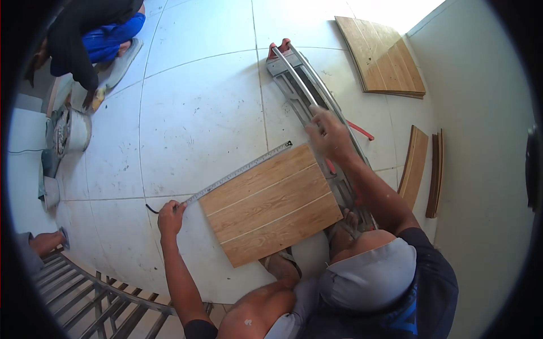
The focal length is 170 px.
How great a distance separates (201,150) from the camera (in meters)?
0.55

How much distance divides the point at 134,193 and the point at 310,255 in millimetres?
757

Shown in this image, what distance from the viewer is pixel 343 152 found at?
38.6 cm

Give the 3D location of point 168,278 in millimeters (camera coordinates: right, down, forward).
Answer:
(-291, 306, 340)

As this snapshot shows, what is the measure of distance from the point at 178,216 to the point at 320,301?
0.49m

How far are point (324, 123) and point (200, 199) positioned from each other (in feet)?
1.49

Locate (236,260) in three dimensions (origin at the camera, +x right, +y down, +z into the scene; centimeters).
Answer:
(-12.7, 31.1, 51.6)

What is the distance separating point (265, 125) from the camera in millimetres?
558

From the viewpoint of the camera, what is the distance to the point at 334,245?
53.1 cm

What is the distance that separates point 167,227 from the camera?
1.411ft

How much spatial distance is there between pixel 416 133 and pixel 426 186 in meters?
0.26

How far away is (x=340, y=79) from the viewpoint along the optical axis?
0.57m

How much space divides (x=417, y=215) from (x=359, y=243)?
2.180ft

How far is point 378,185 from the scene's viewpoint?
36.0 cm

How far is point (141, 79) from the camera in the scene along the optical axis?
21.14 inches

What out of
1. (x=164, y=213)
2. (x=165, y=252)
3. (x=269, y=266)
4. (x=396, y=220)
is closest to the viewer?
(x=396, y=220)

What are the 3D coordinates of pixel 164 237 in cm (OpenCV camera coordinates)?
(-32.8, 20.8, 41.4)

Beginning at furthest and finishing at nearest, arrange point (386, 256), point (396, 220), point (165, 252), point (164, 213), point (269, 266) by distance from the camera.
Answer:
point (269, 266) > point (164, 213) > point (165, 252) > point (396, 220) > point (386, 256)

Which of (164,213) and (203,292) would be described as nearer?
(164,213)

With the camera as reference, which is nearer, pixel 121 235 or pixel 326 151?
pixel 326 151

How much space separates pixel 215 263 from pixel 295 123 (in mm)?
582

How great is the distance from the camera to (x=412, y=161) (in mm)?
580

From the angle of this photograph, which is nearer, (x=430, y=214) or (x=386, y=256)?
(x=386, y=256)
